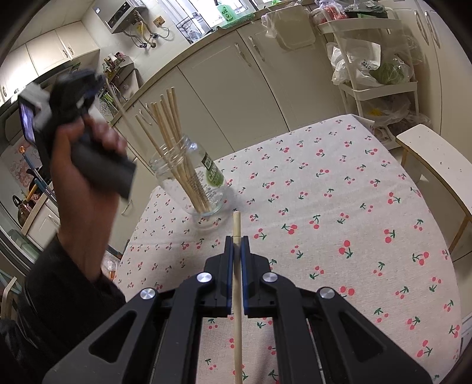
The estimated depth of the jar from the camera is 23 cm.
From the image, the width of the jar is estimated at 8 cm.
Measured from the camera, the cloth seen at (335, 214) is 17 cm away.
